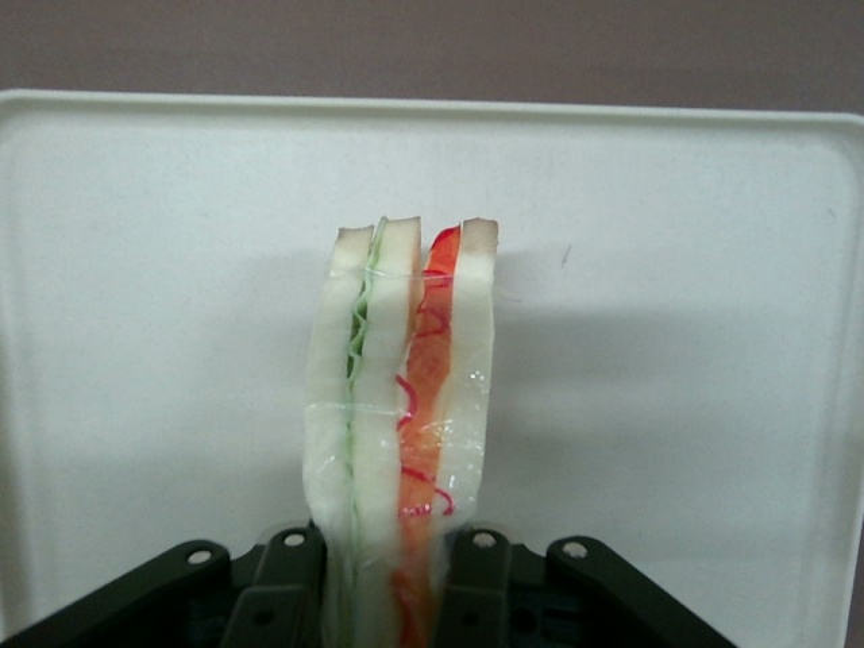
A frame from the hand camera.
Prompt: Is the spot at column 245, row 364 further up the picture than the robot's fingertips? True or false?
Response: true

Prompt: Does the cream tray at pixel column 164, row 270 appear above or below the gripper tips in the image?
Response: above

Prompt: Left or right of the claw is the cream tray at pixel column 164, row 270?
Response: left

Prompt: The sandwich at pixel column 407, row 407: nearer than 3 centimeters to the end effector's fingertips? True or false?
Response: false

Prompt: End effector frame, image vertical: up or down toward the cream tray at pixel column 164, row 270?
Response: up

